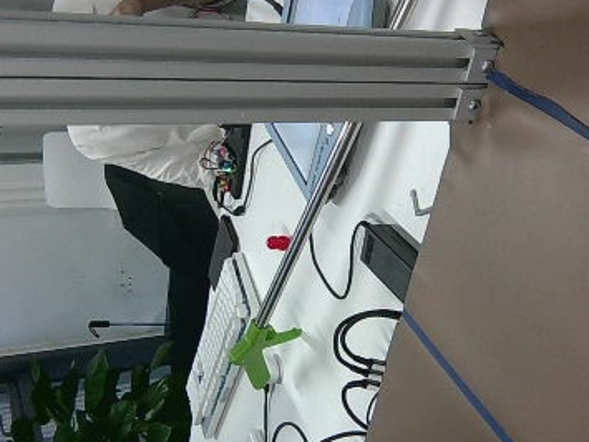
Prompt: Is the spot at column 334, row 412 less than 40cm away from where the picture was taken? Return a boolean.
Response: false

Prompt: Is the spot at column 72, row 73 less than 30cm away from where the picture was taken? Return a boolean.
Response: false

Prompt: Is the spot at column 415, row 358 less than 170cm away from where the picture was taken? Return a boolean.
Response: true

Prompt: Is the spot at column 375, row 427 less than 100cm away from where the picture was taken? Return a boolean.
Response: true

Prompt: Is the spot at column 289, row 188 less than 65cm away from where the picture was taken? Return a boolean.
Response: false

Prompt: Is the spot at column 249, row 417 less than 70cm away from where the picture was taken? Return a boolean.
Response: false

